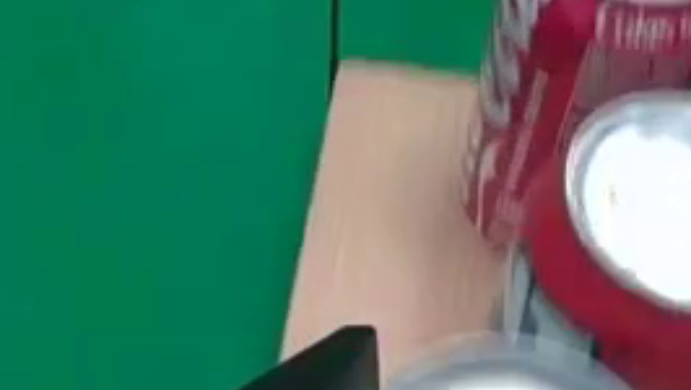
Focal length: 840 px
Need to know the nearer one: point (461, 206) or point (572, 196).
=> For point (461, 206) versus point (572, 196), closer to the camera is point (572, 196).
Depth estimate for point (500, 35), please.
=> In this image, the depth of point (500, 35) is roughly 9.5 in.
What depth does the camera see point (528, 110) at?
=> The picture puts point (528, 110) at a depth of 9.5 in.
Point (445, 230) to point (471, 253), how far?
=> The Euclidean distance from point (445, 230) to point (471, 253) measures 0.5 in.
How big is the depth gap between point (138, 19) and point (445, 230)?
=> The distance from the camera to point (138, 19) minus the distance to point (445, 230) comes out to 5.0 in.
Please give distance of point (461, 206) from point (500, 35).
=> In the real scene, point (461, 206) and point (500, 35) are separated by 3.5 in, point to point.
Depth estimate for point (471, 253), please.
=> In this image, the depth of point (471, 253) is roughly 11.9 in.
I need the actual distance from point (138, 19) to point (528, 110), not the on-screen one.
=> Between point (138, 19) and point (528, 110), the distance is 9.9 in.
